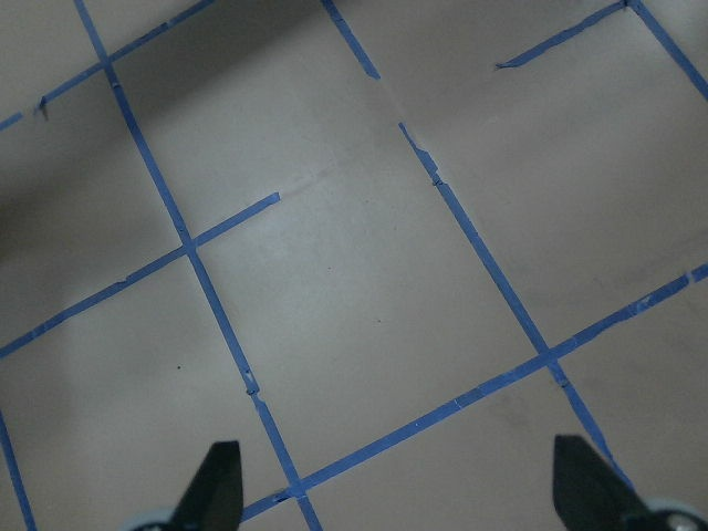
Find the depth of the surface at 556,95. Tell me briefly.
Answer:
Depth: 47 centimetres.
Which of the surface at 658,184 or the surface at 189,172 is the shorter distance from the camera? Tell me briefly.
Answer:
The surface at 658,184, I think.
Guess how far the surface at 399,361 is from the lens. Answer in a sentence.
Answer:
It's roughly 45 centimetres from the lens.
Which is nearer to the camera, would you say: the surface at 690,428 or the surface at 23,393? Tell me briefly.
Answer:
Looks like the surface at 690,428.
